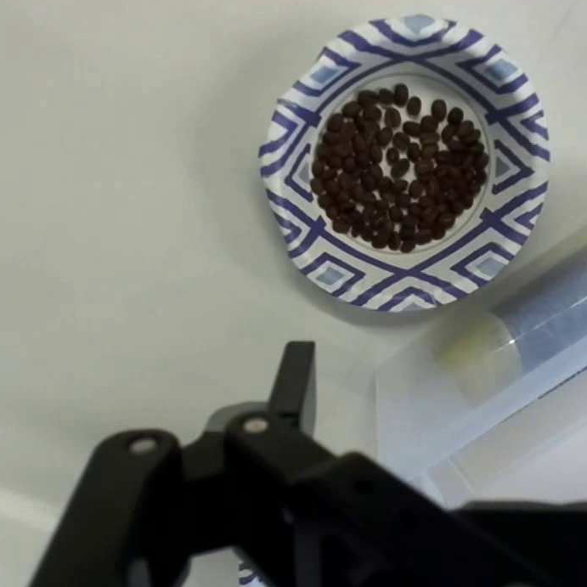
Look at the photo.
[request] Could a parallel gripper set to 12in close around the patterned plate? Reply YES or NO.
[reply] YES
